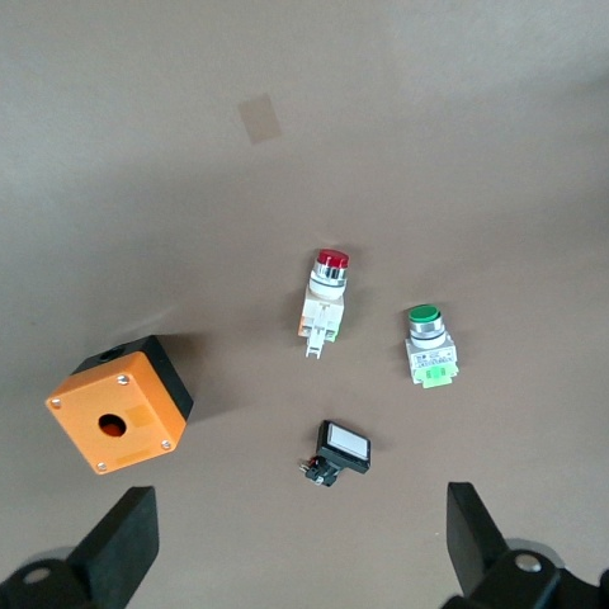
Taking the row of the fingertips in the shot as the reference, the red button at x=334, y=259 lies above it.
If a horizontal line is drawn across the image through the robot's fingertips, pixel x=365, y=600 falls below it.
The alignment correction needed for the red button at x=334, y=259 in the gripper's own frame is 0.8 centimeters to the right and 8.2 centimeters up.
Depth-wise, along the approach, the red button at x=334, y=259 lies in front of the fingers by 21.3 centimeters.
